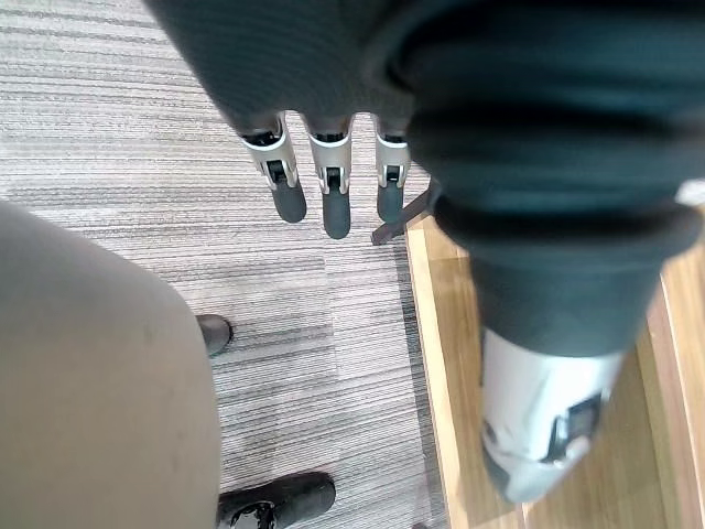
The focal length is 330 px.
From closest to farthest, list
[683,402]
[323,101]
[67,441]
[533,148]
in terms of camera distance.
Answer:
[533,148]
[323,101]
[67,441]
[683,402]

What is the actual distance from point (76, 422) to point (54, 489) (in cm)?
2.1

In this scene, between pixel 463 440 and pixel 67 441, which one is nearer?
pixel 67 441

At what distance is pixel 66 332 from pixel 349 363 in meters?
0.465

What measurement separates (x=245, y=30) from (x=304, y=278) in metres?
0.499

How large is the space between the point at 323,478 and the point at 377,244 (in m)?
0.390

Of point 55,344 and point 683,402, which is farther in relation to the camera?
point 683,402

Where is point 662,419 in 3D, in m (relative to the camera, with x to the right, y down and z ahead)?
(0.204, 0.098, 0.222)

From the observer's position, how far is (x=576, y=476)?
0.345 meters

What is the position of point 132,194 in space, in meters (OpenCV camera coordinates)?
(-0.337, -0.117, 0.487)

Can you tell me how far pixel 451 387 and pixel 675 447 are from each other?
1.000ft

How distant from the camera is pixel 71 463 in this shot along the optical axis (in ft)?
0.354

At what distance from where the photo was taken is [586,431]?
7.4 cm

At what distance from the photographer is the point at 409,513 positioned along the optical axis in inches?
22.24

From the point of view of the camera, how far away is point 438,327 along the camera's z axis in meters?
0.513

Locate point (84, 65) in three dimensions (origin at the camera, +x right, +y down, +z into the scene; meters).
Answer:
(-0.411, -0.309, 0.484)

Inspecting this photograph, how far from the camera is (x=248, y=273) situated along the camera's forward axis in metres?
0.524

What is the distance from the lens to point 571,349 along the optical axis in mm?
62

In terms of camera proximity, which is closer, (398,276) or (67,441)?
(67,441)

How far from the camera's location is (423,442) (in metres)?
0.587

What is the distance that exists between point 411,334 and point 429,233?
0.195 meters

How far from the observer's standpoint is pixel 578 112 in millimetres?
45

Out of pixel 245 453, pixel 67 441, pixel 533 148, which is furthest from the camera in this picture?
pixel 245 453
